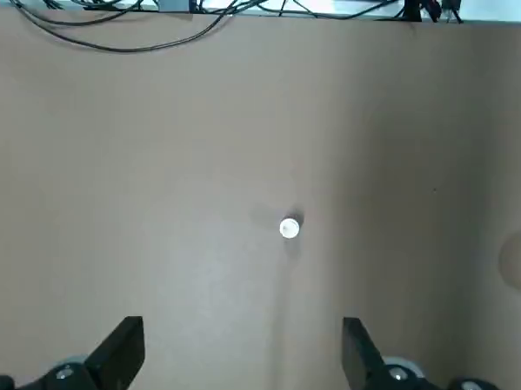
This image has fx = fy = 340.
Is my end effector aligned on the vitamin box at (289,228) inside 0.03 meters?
No.
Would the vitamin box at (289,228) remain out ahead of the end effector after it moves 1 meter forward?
No.
